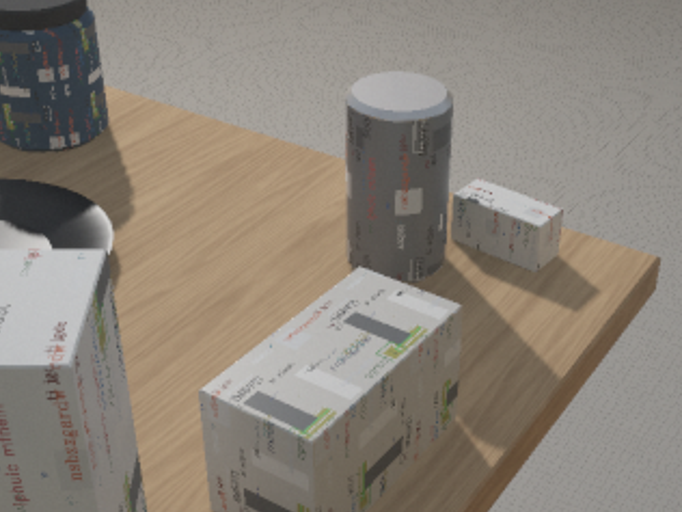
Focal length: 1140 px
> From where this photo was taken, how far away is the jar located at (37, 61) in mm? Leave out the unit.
852
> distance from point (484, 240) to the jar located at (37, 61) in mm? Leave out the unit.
348
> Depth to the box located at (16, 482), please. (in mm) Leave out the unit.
389
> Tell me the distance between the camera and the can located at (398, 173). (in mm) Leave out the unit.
692
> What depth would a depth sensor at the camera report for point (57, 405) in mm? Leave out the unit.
371
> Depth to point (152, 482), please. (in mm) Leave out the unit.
586
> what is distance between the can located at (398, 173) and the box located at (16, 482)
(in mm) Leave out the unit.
358
